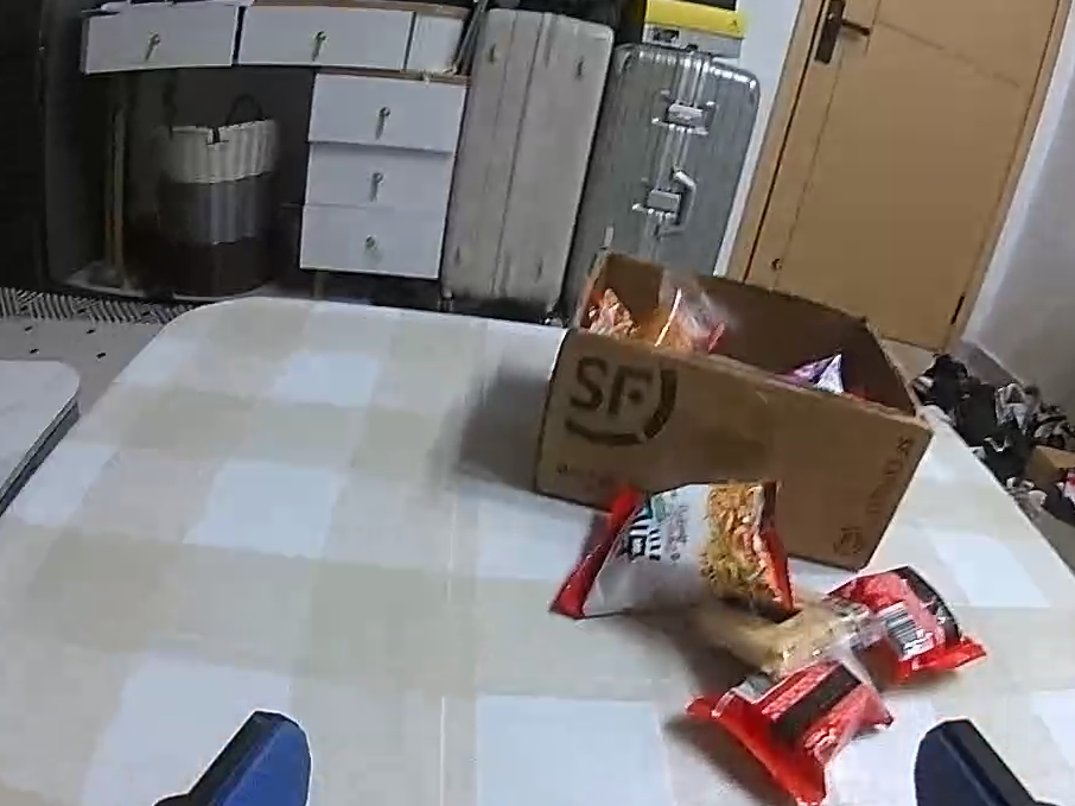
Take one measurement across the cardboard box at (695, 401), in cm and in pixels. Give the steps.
Real size ~ 23.0 cm
Edges: (556, 367), (922, 458)
Size in the image = sqrt((922 - 556)**2 + (458 - 367)**2) = 377 px
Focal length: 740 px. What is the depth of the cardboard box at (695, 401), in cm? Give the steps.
Depth = focal length * real size / size in the image = 740 * 23.0 / 377 = 45.1 cm
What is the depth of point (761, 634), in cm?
34.8
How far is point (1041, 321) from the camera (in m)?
2.487
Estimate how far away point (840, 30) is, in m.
2.080
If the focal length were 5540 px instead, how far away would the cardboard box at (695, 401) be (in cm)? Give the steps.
Depth = focal length * real size / size in the image = 5540 * 23.0 / 377 = 338.0 cm
